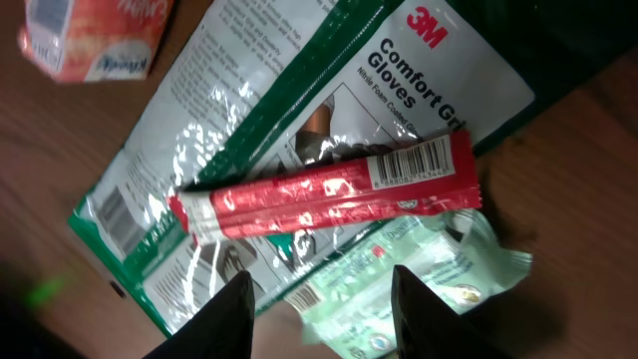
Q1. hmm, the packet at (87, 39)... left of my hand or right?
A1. Left

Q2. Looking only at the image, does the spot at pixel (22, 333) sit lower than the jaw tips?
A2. Yes

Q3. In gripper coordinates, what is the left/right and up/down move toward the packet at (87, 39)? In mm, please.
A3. 96 mm to the left, 68 mm up

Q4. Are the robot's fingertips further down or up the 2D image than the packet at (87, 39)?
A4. Down

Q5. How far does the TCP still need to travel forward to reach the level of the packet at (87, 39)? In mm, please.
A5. 74 mm

